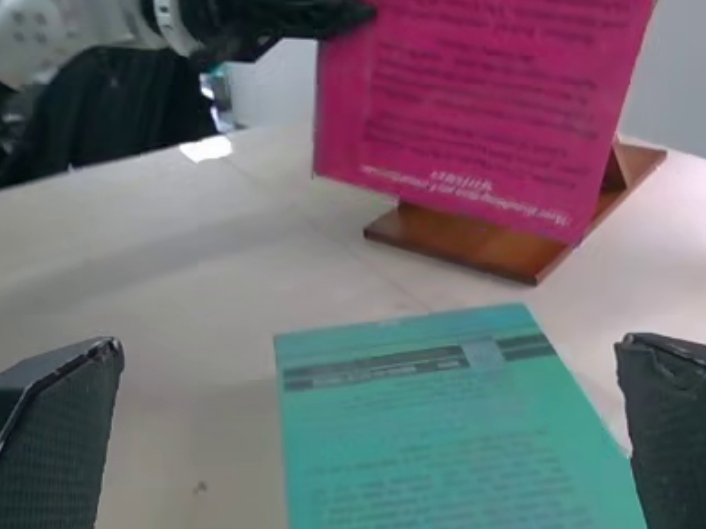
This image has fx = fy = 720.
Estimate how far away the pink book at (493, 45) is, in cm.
37.4
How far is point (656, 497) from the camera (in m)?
0.09
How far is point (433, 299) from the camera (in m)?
0.51
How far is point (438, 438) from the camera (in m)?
0.36
